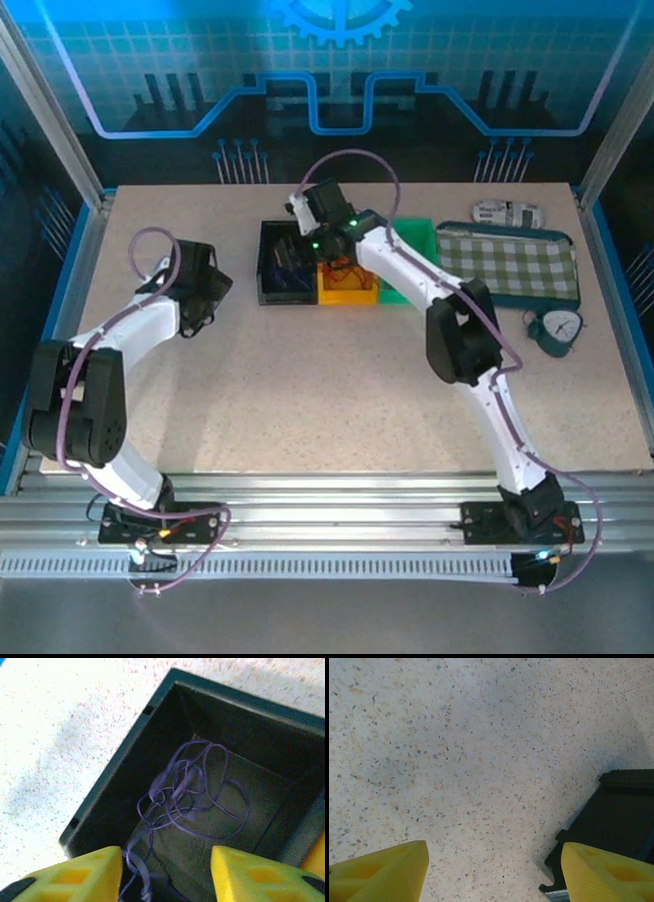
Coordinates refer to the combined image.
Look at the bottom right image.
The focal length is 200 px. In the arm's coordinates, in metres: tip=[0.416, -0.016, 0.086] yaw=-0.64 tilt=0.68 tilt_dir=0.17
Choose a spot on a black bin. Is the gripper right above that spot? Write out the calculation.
Black bin: at (618, 815)
Going straight down, the gripper lands at: (449, 822)
Gap right in the picture ≈ 0.147 m
Gap up in the picture ≈ 0.001 m
Picture right, in the arm's axes = (cos(yaw), sin(yaw)) = (cos(-0.64), sin(-0.64)) = (0.802, -0.597)
Picture up, in the arm's axes = (-sin(yaw), cos(yaw)) = (0.597, 0.802)
Move = gap right * picture right + gap up * picture up = 0.147 * (0.802, -0.597) + 0.001 * (0.597, 0.802) = (0.118, -0.087) m
Target = tip + move = (0.416, -0.016) + (0.118, -0.087) = (0.534, -0.103) m
Distance to move = sqrt(0.118^2 + (-0.087)^2) = 0.147 m
Lined up (within 0.02 m)? 0.147 >= 0.02, so no
